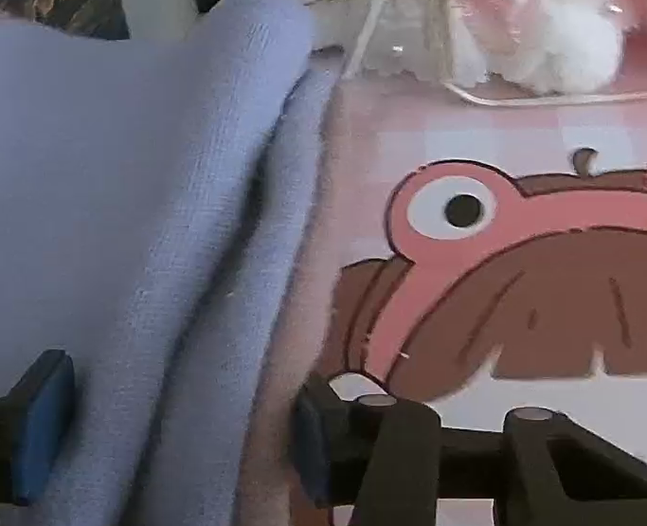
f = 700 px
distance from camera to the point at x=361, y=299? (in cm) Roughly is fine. The point at x=361, y=299 sits about 21 centimetres away.
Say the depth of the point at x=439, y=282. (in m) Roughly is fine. I'd say 0.21 metres.
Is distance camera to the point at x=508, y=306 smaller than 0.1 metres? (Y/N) N
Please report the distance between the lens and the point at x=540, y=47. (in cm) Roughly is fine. Around 24 centimetres.
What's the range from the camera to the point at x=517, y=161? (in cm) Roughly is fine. 24 centimetres or so.
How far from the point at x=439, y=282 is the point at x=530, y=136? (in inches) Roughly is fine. Roughly 3 inches in a straight line.
